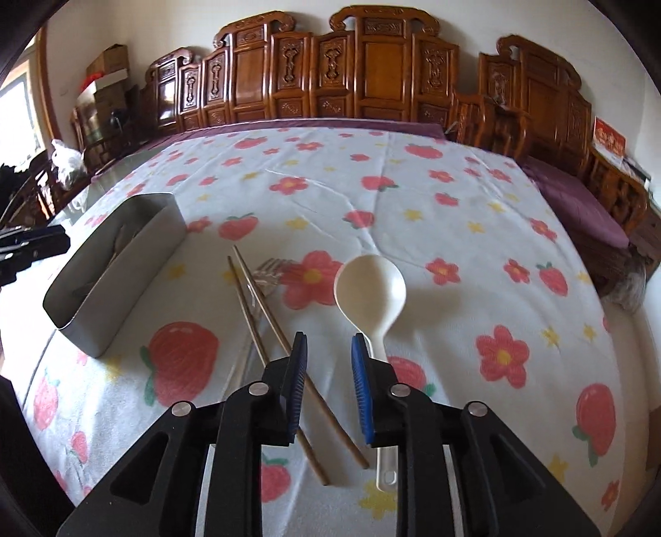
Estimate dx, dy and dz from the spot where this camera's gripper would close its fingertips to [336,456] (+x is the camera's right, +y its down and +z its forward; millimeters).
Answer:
(4, 73, 0)

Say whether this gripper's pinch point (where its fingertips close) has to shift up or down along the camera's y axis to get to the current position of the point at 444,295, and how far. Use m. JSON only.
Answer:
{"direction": "up", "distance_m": 0.022}

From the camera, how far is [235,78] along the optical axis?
1.020 m

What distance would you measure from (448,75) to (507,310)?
3.868ft

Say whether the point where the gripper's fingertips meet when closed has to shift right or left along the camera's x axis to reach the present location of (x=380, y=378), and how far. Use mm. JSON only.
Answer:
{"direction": "right", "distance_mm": 17}

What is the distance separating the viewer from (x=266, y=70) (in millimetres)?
968

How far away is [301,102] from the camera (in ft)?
3.430

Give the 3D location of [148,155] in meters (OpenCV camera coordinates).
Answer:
(-0.604, -0.413, 0.621)

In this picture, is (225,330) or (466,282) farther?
(466,282)

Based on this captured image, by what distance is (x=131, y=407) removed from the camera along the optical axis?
0.141 meters

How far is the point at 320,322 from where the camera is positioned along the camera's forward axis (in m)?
0.197

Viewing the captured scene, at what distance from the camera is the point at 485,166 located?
40.9cm

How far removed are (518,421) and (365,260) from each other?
18.0cm

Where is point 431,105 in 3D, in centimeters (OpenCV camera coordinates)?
(46.7, -78.9, 89.6)

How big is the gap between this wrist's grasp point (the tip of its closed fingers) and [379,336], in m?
0.058

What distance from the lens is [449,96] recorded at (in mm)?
838

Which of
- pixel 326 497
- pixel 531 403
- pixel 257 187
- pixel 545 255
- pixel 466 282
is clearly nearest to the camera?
pixel 326 497

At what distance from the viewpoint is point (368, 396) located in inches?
3.04

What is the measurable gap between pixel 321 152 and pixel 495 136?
2.305ft

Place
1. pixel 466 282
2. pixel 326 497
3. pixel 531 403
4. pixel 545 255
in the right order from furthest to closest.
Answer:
pixel 545 255, pixel 466 282, pixel 531 403, pixel 326 497

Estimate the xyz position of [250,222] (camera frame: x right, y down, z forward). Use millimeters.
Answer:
(-94, -67, 290)

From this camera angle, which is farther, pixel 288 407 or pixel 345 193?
pixel 345 193

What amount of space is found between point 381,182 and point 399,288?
8.28 inches

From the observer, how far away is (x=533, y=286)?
20.7cm

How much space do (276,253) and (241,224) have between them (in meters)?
0.077

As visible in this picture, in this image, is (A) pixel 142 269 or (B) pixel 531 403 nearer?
(B) pixel 531 403

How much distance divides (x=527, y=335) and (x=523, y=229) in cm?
17.9
